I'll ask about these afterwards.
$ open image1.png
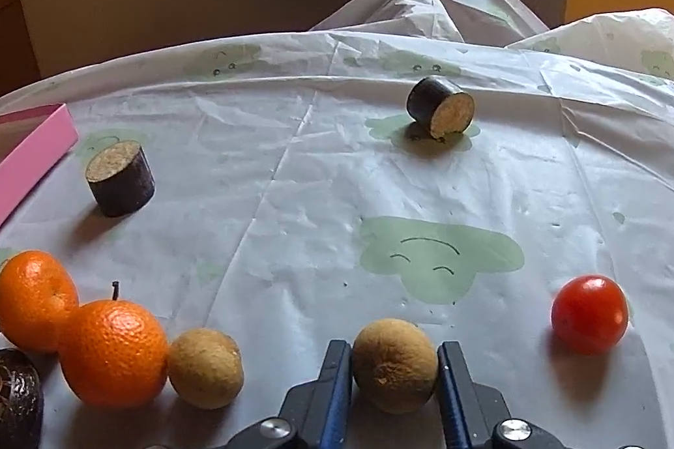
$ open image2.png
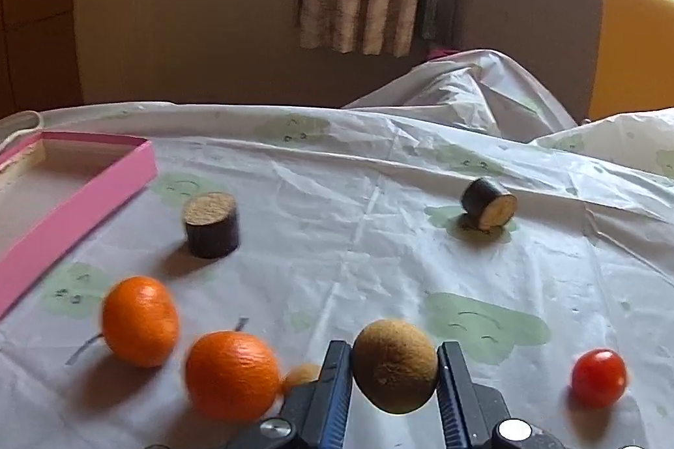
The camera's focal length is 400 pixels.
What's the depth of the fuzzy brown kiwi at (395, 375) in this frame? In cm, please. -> 10.7
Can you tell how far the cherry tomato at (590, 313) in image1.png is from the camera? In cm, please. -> 12.2
